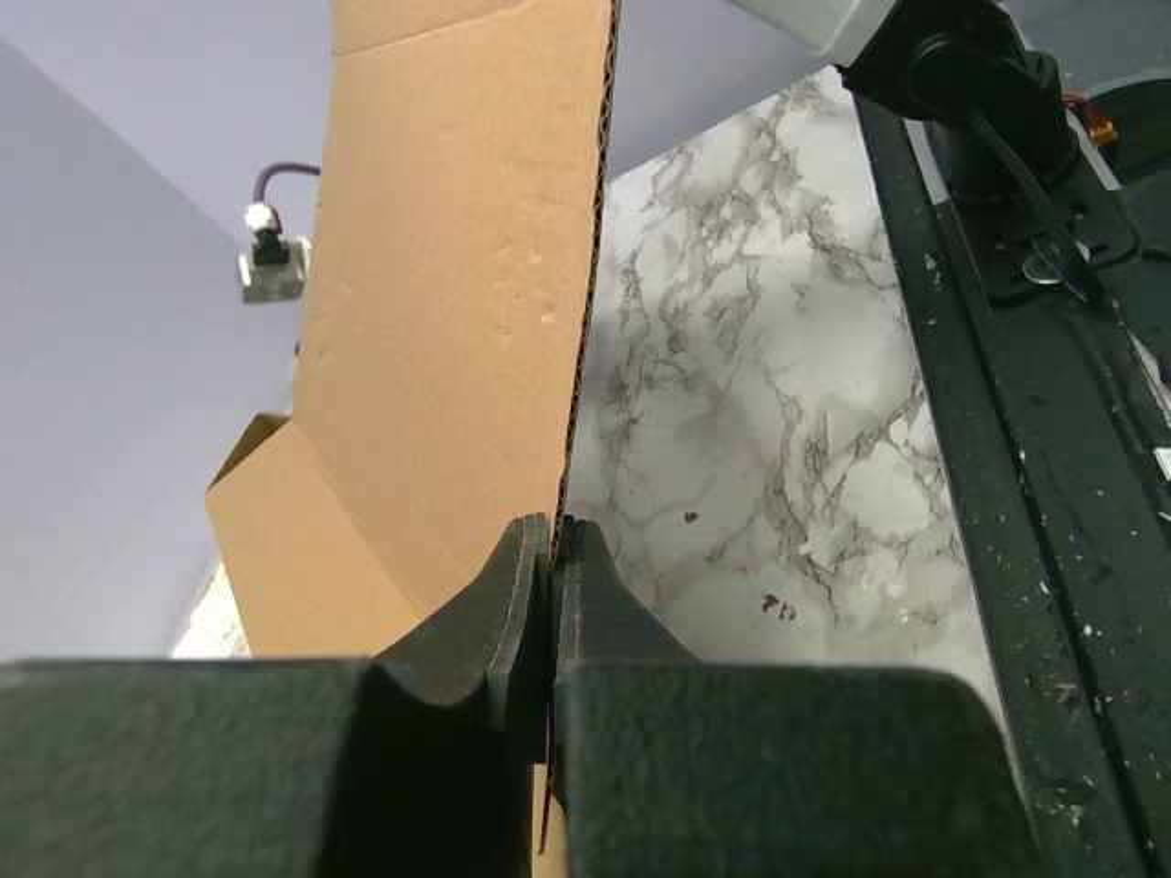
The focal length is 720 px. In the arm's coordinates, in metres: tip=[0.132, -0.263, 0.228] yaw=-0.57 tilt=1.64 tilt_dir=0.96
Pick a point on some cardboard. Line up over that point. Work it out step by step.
Cardboard: pixel (359, 511)
Spot straight below the gripper: (882, 820)
Gap right in the image ≈ -0.128 m
Gap up in the image ≈ 0.091 m
Image right, in the arm's axes = (cos(yaw), sin(yaw)) = (cos(-0.57), sin(-0.57)) = (0.842, -0.540)
Image up, in the arm's axes = (-sin(yaw), cos(yaw)) = (0.540, 0.842)
Move = gap right × image right + gap up × image up = -0.128 × (0.842, -0.540) + 0.091 × (0.540, 0.842) = (-0.059, 0.146) m
Goal = tip + move = (0.132, -0.263) + (-0.059, 0.146) = (0.073, -0.117) m
Distance to move = √((-0.059)² + 0.146²) = 0.157 m
Already lined up (within 0.02 m)? 0.157 ≥ 0.02, so no
